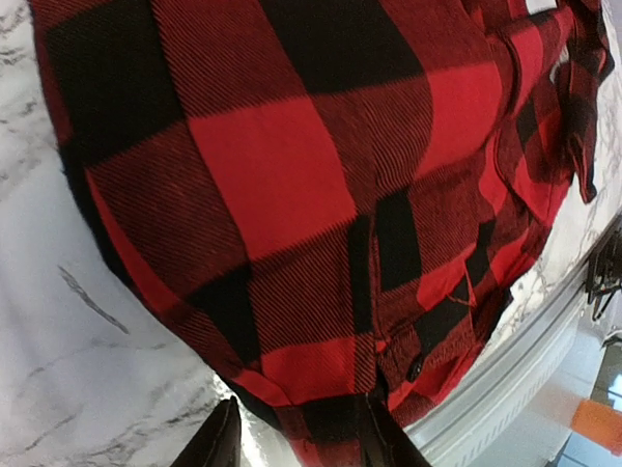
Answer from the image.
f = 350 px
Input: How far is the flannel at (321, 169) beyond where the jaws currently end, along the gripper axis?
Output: around 2.1 centimetres
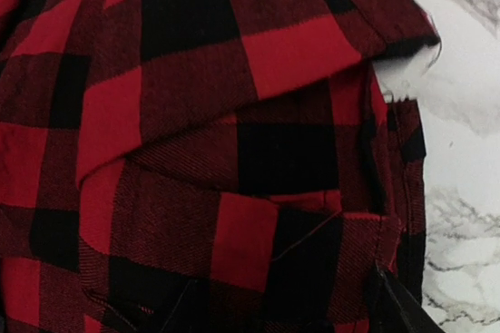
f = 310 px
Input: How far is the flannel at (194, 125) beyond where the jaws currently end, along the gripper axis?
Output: around 2.9 centimetres
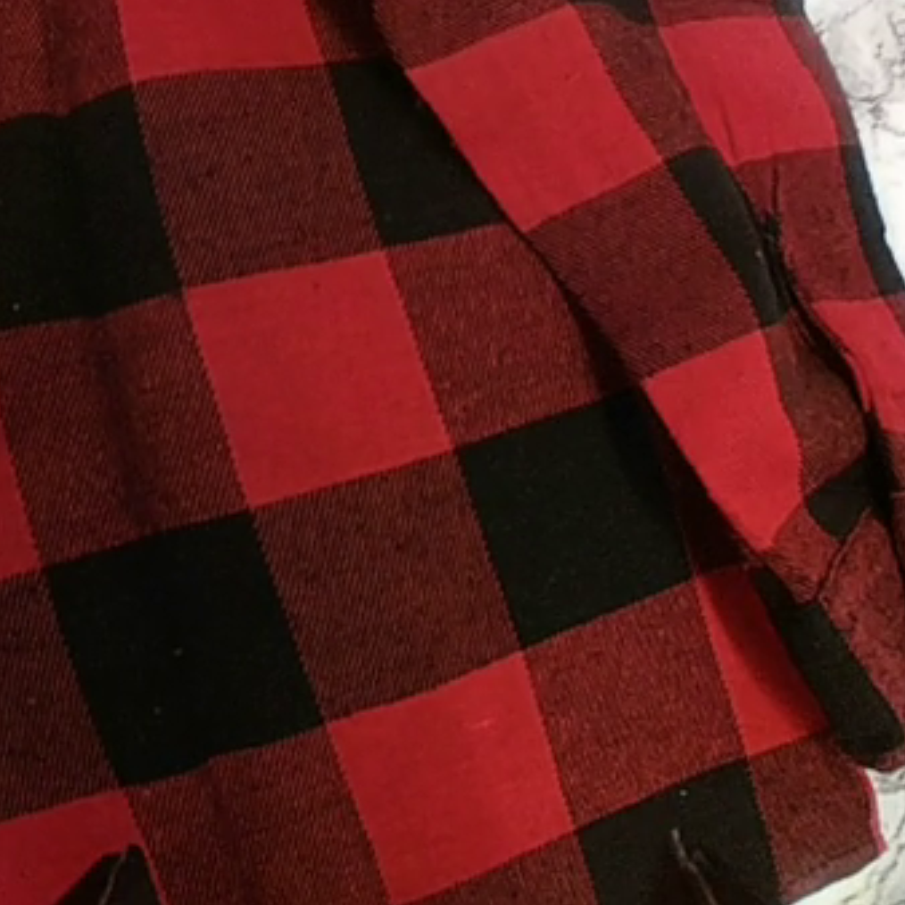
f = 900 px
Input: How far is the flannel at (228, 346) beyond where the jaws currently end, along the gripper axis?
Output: around 8.3 centimetres
